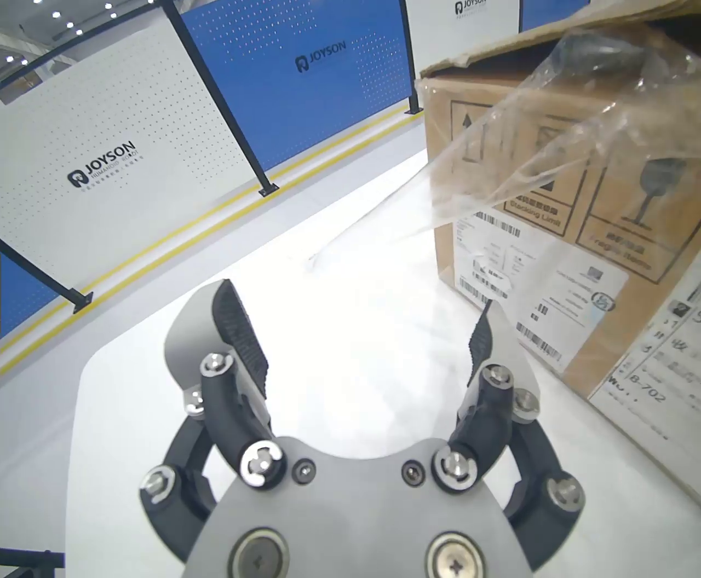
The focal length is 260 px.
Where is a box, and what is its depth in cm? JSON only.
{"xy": [614, 318], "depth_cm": 11.2}
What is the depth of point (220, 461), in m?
0.200
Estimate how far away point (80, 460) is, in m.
0.228
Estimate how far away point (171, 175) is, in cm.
161.0
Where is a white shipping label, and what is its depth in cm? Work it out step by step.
Location: (497, 249)
Opposite edges: (461, 219), (596, 325)
Size in pixels = sqrt((596 - 461)^2 + (325 - 219)^2) = 172 px
Actual size ≈ 9.5 cm
Distance = focal length * actual size / size in pixels = 260 * 9.5 / 172 = 14.4 cm
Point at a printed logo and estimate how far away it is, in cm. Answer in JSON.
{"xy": [303, 63], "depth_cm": 165.9}
